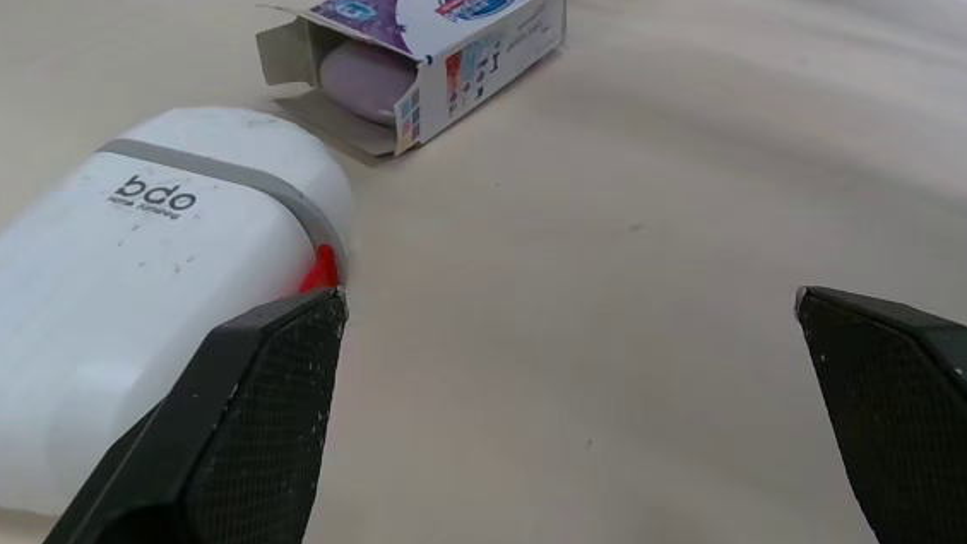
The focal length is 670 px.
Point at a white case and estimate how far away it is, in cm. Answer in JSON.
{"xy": [194, 221], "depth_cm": 14.7}
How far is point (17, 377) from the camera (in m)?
0.116
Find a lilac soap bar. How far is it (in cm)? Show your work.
Location: (365, 77)
Edge pixels: (350, 110), (379, 46)
Span in the image = sqrt((379 - 350)**2 + (110 - 46)**2) = 70 px
Actual span ~ 2.4 cm
Distance from the camera = focal length * actual span / span in the image = 670 * 2.4 / 70 = 23.0 cm
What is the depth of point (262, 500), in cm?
6.9
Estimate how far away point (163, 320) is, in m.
0.128
